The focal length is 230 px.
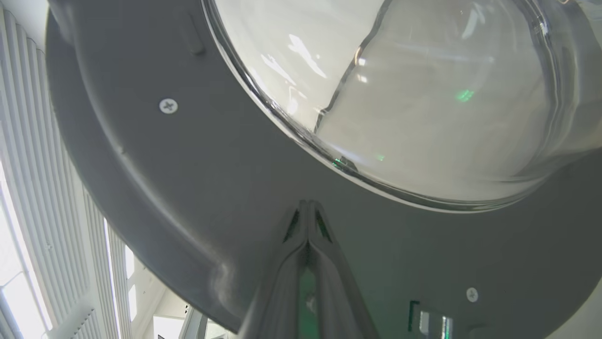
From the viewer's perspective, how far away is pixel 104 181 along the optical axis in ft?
0.277

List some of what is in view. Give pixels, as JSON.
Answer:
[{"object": "glass", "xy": [423, 94]}]

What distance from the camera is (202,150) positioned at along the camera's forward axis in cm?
9.9

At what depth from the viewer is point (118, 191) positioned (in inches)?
3.30
